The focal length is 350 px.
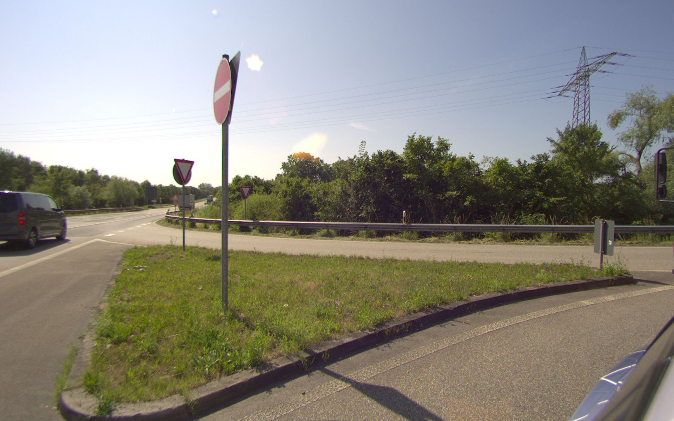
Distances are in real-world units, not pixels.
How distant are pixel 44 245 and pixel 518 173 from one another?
23.6 metres

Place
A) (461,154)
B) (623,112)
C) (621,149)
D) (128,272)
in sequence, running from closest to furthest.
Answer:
(128,272), (461,154), (621,149), (623,112)

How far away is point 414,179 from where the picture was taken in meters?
21.2

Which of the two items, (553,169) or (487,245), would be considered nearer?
(487,245)

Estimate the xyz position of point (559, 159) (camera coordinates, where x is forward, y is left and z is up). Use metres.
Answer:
(28.01, -18.25, 3.63)

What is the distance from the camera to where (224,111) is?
4.16 m

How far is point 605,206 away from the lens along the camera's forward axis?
24.5 m

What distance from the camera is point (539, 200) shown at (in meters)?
21.7

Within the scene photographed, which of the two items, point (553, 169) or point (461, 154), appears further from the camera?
point (553, 169)

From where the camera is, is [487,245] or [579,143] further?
[579,143]

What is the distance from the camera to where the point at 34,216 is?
1197cm

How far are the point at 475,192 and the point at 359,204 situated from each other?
7229mm

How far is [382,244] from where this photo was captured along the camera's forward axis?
14.2 meters

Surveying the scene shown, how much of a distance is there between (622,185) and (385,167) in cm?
1829

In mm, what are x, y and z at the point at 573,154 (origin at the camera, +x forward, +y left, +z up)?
(26162, -18105, 3727)

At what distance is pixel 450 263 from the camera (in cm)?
847

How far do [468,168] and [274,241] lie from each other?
46.5 ft

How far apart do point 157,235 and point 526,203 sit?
22.8 meters

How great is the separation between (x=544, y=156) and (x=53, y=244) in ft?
93.4

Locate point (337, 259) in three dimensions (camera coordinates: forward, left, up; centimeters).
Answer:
(906, -12, -134)

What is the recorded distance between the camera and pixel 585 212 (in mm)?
25922

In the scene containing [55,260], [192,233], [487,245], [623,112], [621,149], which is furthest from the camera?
[623,112]

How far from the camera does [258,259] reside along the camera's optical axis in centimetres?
900
